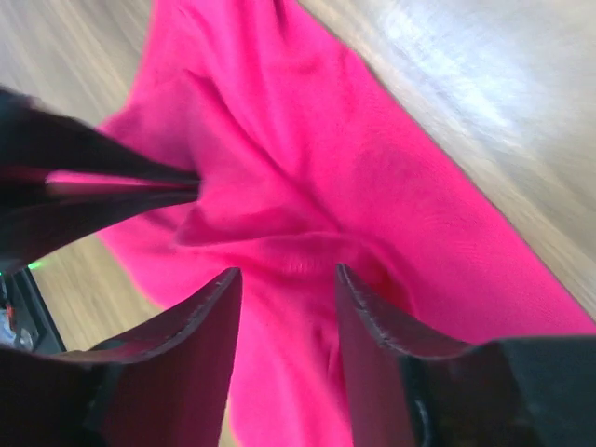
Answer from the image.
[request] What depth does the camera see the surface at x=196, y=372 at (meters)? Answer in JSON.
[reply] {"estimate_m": 0.085}
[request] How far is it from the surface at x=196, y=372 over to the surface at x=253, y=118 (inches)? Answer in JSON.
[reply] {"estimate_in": 5.2}
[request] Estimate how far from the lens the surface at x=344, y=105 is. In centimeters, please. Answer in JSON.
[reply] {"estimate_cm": 16.2}
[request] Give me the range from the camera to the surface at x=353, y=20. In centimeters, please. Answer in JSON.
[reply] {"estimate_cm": 15.7}
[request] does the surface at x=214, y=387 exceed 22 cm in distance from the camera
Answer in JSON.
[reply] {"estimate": false}
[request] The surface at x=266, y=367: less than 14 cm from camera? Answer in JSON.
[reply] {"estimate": false}
